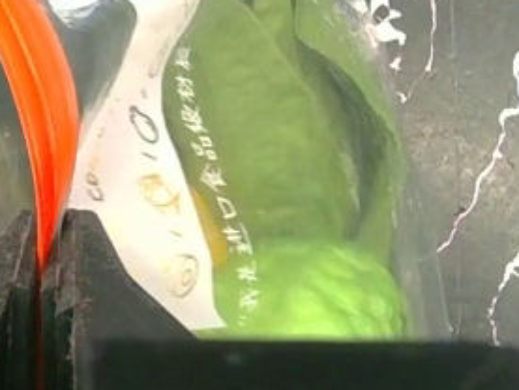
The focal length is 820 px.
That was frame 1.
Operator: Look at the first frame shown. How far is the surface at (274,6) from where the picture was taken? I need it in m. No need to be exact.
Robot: about 0.27 m
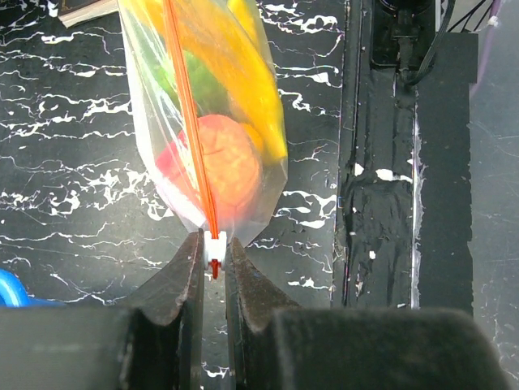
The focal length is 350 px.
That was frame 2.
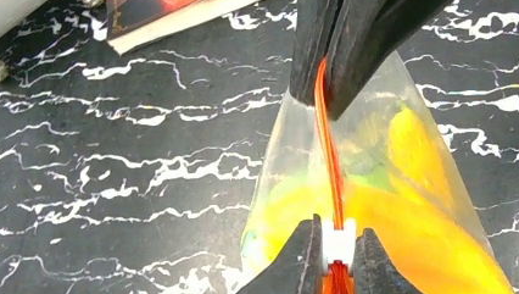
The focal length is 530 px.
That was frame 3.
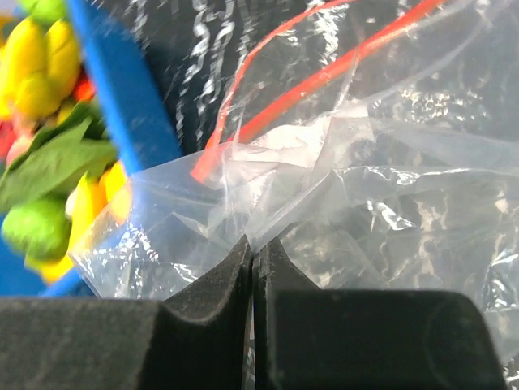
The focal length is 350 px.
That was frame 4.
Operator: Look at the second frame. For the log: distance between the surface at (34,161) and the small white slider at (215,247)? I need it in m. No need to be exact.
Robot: about 0.41 m
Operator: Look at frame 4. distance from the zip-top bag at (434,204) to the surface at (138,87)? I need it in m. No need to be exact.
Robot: about 0.36 m
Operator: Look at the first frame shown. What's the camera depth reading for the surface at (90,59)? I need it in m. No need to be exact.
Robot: about 0.16 m
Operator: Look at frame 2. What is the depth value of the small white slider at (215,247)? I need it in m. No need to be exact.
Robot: about 0.14 m
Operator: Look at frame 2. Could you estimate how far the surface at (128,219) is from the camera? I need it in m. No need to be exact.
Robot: about 0.40 m
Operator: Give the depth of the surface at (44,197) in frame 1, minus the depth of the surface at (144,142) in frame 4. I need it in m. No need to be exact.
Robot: -0.25 m
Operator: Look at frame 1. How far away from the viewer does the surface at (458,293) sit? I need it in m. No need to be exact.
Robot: about 0.35 m
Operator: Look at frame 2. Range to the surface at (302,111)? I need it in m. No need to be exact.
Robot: about 0.42 m
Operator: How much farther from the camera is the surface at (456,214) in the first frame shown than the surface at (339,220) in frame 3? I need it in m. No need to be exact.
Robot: 0.21 m
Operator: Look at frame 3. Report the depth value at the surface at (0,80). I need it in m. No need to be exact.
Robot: about 0.58 m
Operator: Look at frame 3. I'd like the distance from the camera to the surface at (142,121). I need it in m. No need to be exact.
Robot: about 0.50 m
